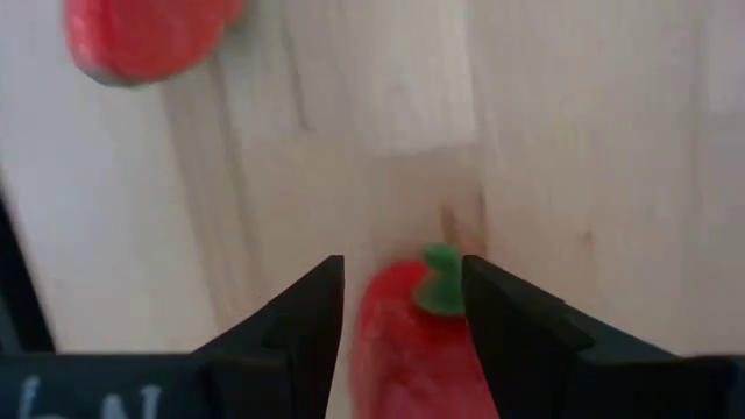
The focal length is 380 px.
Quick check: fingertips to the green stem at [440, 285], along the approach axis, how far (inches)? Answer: 0.6 inches
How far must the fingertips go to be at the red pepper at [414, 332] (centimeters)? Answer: 2.2 centimeters
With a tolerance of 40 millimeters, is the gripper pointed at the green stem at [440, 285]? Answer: yes
